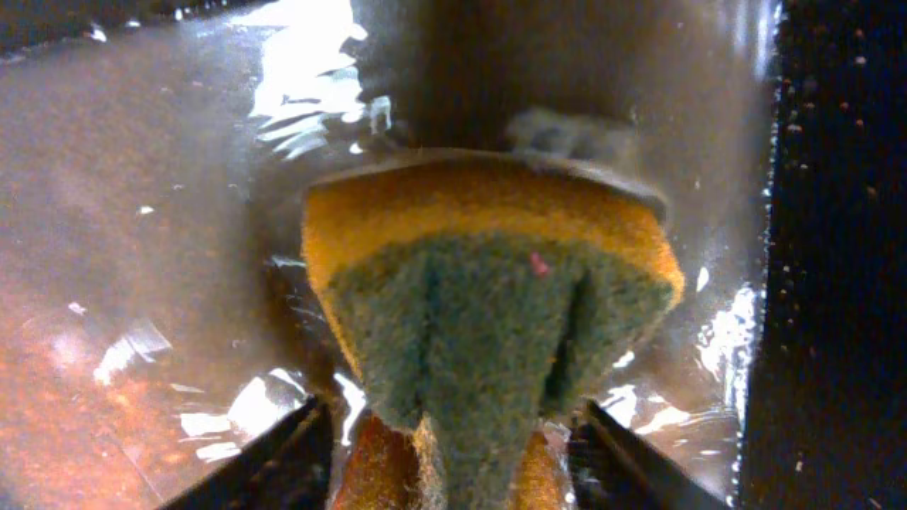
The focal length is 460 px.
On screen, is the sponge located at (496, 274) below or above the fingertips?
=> above
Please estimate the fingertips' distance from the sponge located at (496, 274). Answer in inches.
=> 1.9 in
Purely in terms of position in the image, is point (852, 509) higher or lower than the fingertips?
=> lower
